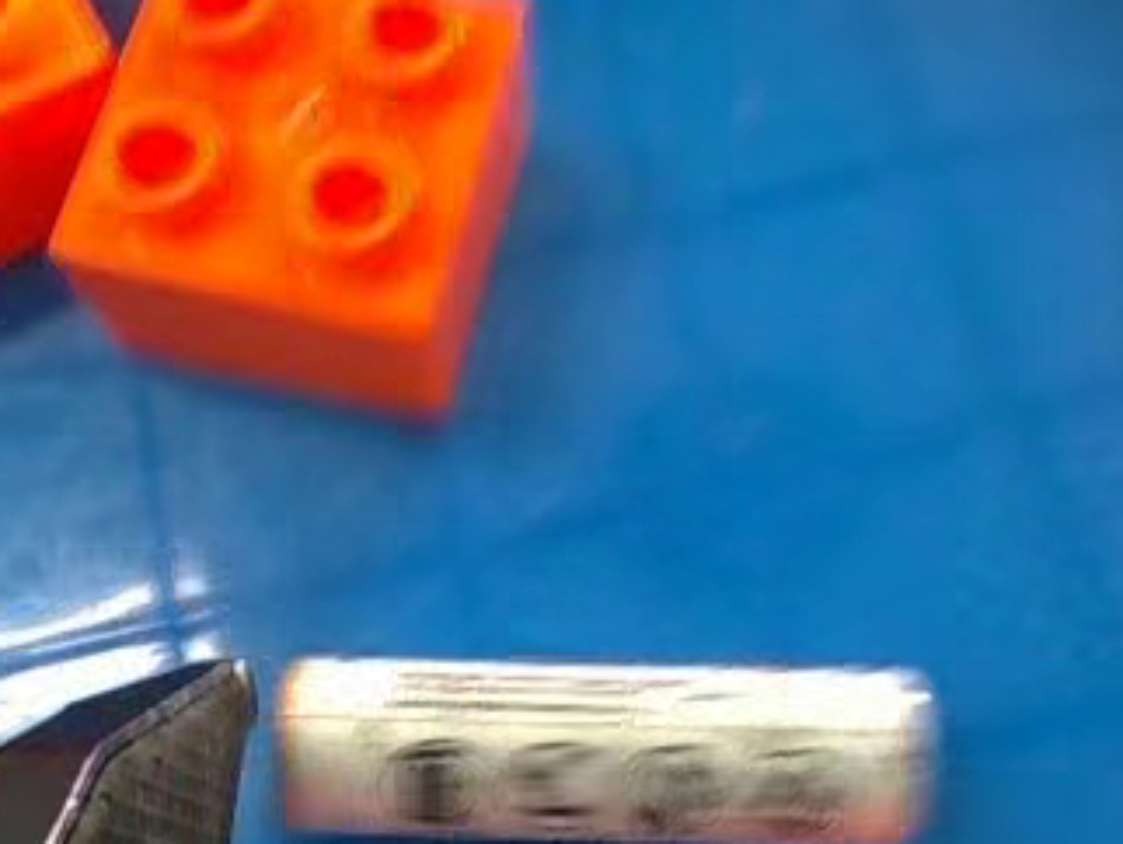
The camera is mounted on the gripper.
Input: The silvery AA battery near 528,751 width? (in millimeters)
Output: Close to 13mm.
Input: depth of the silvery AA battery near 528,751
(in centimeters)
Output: The camera is 10.4cm from the silvery AA battery near 528,751.
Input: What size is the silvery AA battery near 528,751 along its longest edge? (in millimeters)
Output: Estimated 50mm.
